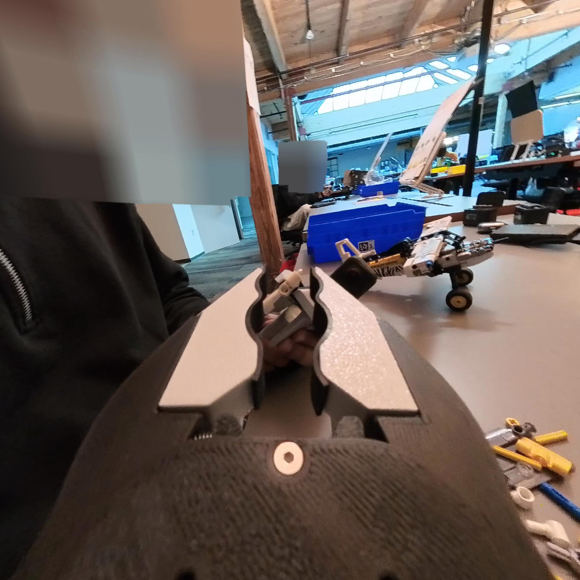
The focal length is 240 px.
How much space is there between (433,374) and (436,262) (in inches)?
13.30

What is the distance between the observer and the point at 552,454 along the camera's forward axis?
15.9 cm

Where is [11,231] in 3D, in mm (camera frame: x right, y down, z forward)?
(-232, -49, 203)

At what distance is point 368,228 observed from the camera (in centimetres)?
59.2

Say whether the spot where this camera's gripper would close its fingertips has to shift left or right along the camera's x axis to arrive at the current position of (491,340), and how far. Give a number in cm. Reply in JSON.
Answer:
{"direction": "right", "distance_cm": 22.9}

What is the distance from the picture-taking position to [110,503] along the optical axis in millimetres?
44

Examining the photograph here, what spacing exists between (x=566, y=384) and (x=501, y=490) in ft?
0.846

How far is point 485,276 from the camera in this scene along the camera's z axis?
42.0 cm

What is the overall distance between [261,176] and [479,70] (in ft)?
4.613

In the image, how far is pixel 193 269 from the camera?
374.0 centimetres

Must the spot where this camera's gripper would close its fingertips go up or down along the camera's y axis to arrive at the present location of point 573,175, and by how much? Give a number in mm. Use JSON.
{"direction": "up", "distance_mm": 932}

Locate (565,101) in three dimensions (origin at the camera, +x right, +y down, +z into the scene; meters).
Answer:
(5.149, -3.529, 4.545)

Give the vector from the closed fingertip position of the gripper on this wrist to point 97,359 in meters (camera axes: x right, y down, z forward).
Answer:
(-0.193, 0.084, 0.091)

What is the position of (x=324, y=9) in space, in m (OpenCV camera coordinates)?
(0.552, -4.471, 3.884)

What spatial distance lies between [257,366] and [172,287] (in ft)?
1.274

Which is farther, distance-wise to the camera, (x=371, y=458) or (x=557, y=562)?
(x=557, y=562)

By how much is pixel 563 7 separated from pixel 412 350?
7802 mm

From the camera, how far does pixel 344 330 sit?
0.288 ft

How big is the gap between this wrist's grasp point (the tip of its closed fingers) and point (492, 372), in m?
0.232

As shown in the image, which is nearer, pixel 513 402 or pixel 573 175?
pixel 513 402

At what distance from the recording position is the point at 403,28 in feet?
15.101

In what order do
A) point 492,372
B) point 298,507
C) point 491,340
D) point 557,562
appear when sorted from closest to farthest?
point 298,507
point 557,562
point 492,372
point 491,340

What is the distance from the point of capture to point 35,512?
17.6cm

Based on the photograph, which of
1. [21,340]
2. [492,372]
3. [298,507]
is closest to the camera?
[298,507]

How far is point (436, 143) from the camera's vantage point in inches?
44.43

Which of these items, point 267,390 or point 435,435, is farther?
point 267,390

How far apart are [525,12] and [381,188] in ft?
19.163
